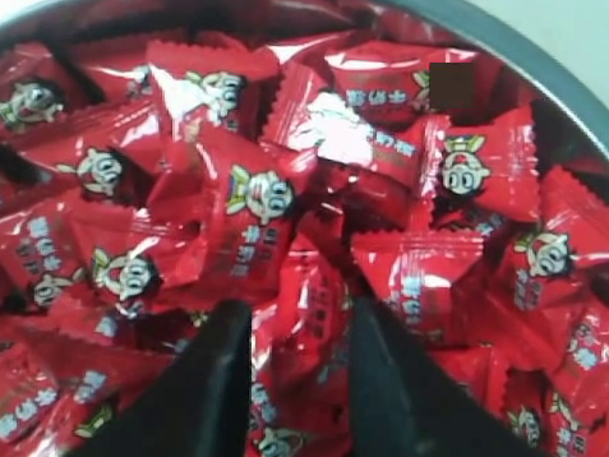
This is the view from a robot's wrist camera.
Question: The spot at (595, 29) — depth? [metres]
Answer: I'd estimate 0.182 meters.

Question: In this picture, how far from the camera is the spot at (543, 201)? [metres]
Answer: 0.158 meters.

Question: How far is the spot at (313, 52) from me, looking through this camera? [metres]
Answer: I'd estimate 0.155 meters.

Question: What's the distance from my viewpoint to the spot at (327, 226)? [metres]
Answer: 0.155 meters.

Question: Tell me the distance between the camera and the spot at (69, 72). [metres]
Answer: The camera is 0.155 meters from the spot at (69, 72).

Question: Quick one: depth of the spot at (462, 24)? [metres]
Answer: Roughly 0.143 meters.

